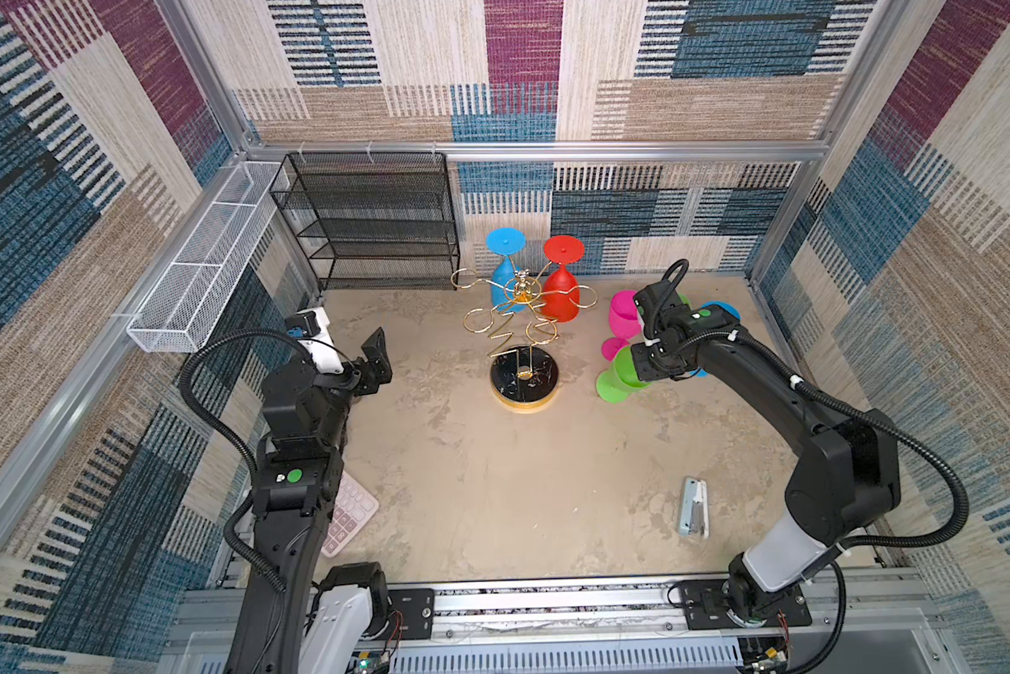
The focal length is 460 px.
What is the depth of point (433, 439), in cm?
94.3
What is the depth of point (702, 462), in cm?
90.8
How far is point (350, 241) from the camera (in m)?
1.170
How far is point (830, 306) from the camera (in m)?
0.983
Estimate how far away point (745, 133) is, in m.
0.961
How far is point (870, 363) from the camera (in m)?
0.875
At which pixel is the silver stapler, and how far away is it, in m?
(695, 495), 0.846 m
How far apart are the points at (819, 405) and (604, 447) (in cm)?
49.3
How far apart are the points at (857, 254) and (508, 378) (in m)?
0.737
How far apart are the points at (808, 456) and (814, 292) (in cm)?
70.6
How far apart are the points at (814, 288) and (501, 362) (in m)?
0.719
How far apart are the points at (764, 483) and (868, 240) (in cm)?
49.9
